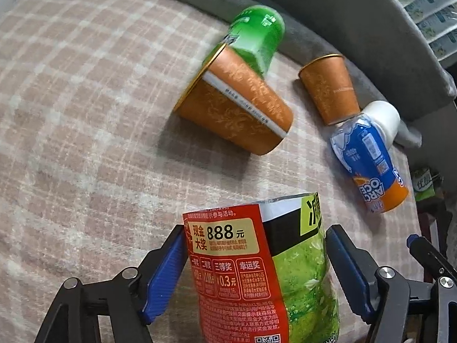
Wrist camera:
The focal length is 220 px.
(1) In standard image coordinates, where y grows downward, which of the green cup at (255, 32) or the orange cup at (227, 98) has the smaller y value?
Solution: the green cup
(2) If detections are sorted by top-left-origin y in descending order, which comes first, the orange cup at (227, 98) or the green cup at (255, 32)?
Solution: the orange cup
